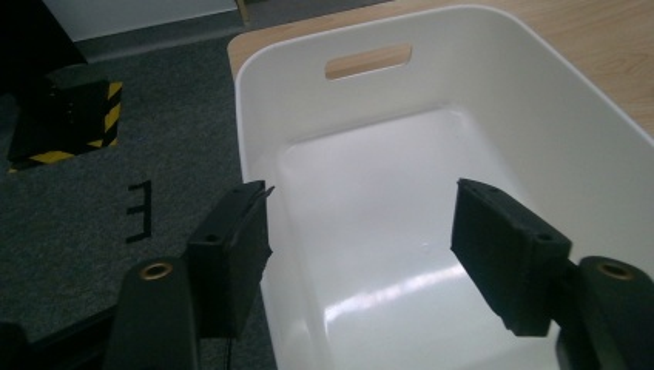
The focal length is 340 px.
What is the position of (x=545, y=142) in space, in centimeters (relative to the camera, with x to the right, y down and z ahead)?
(15.2, -3.0, 23.3)

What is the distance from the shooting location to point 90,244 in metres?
0.933

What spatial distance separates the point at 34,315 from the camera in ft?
2.761

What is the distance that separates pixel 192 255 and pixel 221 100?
1218 millimetres

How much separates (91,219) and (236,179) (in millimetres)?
434

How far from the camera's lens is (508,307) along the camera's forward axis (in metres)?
0.076

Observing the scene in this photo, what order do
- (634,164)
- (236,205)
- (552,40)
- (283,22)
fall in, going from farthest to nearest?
(283,22)
(552,40)
(634,164)
(236,205)

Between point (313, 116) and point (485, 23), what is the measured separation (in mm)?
148

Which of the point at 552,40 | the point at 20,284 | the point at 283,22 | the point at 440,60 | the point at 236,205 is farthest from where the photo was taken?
the point at 283,22

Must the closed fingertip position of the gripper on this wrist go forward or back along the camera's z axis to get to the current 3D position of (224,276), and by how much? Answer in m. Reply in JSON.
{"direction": "back", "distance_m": 0.044}

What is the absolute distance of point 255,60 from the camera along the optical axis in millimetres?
225

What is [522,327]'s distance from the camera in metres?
0.072

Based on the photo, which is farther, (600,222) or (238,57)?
(238,57)

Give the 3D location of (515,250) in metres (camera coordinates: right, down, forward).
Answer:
(0.041, 0.014, 0.073)

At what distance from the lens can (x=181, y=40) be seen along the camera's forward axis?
1.384m

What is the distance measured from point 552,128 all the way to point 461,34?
0.316 ft

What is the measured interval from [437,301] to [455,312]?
0.013m

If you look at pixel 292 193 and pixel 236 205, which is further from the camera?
pixel 292 193

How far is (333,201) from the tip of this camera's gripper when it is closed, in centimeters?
15.8

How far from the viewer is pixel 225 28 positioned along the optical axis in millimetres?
1412

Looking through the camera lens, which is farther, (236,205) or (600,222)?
(600,222)

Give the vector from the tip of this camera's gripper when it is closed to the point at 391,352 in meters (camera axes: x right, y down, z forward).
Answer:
(0.030, 0.099, 0.098)

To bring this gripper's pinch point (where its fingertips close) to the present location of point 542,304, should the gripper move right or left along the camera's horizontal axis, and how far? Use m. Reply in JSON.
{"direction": "right", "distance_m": 0.036}

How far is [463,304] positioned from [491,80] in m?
0.173

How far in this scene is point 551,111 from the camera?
223 millimetres

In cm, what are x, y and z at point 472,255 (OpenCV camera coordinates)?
(4.0, 1.9, 9.2)

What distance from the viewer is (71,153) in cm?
110.2
